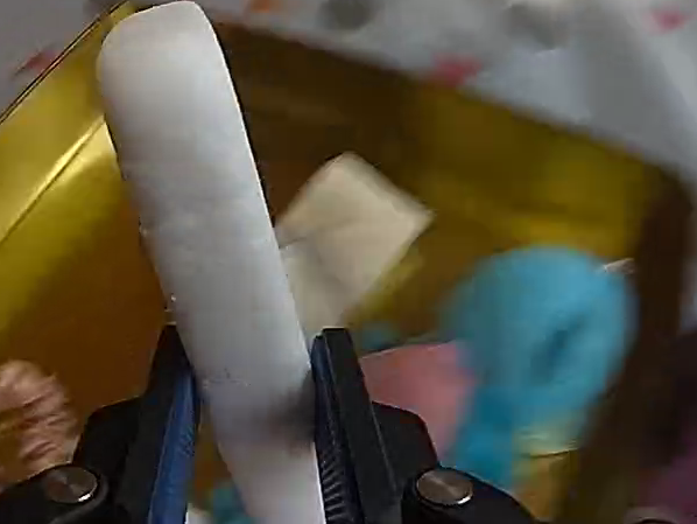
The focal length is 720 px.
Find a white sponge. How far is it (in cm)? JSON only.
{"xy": [206, 264], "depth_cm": 9.9}
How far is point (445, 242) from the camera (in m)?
0.288
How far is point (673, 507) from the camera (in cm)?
16.6
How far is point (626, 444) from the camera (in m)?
0.197
